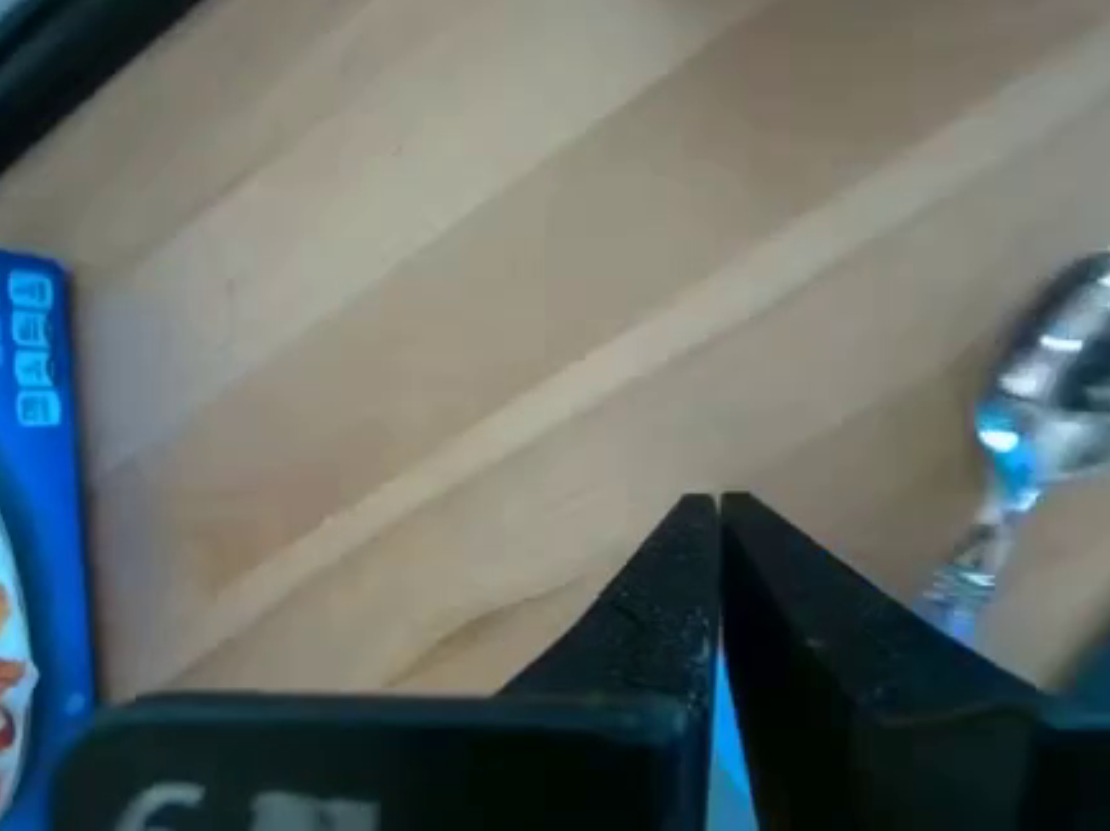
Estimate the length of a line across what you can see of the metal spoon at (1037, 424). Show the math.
Actual size ≈ 2.8 cm
Opposite edges: (985, 384), (1093, 467)
Size in the image = √((1093 − 985)² + (467 − 384)²) = 136 px
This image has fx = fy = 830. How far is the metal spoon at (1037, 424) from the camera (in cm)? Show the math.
Distance from the camera = focal length × actual size / size in the image = 830 × 2.8 / 136 = 17.1 cm
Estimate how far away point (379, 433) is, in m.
0.22
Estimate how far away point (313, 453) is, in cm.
22.2
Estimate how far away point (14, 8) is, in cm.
22.7
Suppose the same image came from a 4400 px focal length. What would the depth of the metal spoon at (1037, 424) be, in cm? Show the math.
Distance from the camera = focal length × actual size / size in the image = 4400 × 2.8 / 136 = 90.6 cm
